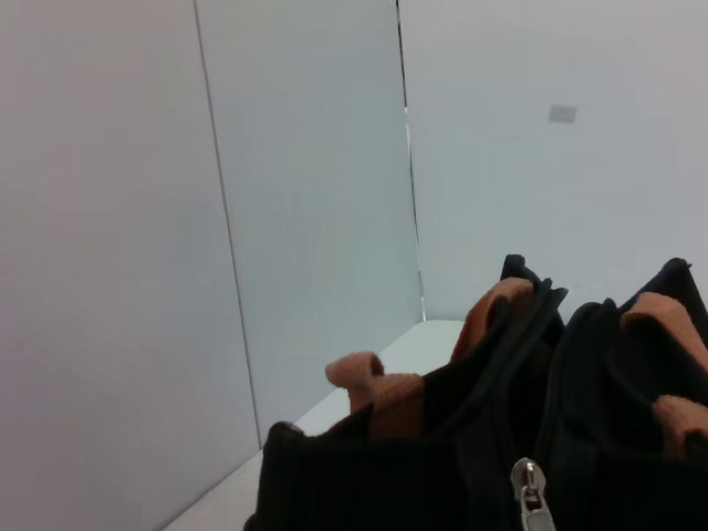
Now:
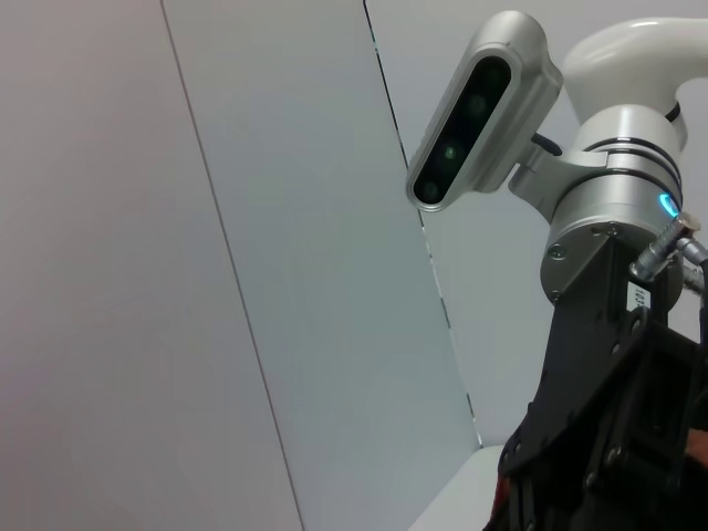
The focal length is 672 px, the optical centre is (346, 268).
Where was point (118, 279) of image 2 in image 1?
[85, 74]
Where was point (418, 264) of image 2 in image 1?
[394, 132]
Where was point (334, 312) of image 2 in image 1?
[305, 162]
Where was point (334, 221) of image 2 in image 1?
[317, 66]
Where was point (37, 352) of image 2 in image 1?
out of view
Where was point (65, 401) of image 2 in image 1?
[19, 191]
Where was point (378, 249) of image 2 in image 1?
[357, 106]
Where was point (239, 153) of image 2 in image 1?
out of view
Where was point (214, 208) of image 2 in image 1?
[194, 20]
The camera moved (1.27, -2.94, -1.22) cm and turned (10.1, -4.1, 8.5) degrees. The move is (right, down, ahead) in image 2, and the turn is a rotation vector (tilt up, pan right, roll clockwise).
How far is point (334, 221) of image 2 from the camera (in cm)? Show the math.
Match in image 1: (317, 66)
Lens distortion: small
Corrected for the turn = (317, 66) rotated by (-10.1, 4.1, -8.5) degrees = (345, 192)
Parallax in y = 192 - 221 = -29 px
Pixels from centre = 192 - 268 = -76 px
Depth = (focal length * move down - pixels from centre * move ahead) / parallax = (672 * (-2.94) - (-76) * (-1.22)) / (-29) = (-1975.68 - 92.72) / (-29) = -2068.4 / (-29) = 71.3 cm
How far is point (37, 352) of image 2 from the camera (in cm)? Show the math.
Match in image 1: out of view, so can't triangulate
Estimated depth ~ 40.7 cm
